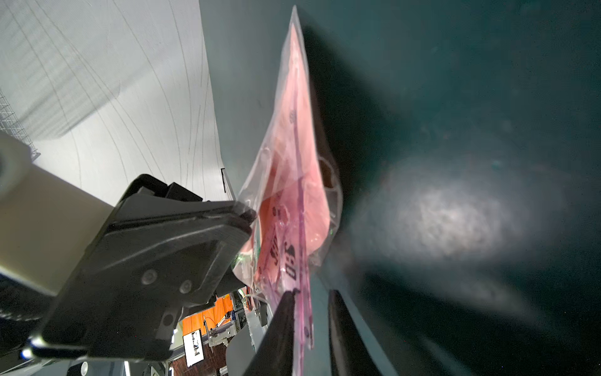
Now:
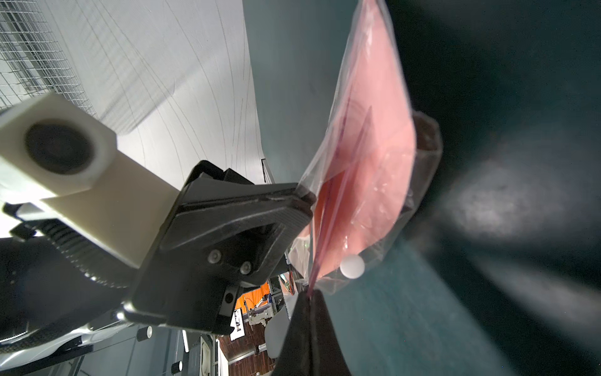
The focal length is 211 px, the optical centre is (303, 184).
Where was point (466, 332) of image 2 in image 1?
[378, 339]
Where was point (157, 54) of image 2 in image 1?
[99, 52]
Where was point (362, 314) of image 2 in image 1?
hidden
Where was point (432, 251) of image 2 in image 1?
[351, 264]
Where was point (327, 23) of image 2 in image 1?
[266, 44]
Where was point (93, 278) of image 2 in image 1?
out of view
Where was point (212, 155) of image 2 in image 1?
[164, 163]
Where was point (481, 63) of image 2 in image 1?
[372, 99]
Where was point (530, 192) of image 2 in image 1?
[409, 213]
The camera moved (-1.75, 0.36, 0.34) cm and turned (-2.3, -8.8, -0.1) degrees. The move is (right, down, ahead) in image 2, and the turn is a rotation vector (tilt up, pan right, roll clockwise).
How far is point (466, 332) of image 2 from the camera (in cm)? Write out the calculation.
Match in image 1: (378, 339)
Lens distortion: small, but non-square pixels can throw off triangulation
Depth by eye ≈ 7.8 cm
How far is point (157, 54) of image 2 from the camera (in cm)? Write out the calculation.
Match in image 1: (99, 52)
Lens distortion: small, but non-square pixels can throw off triangulation
Depth by eye ≈ 46.2 cm
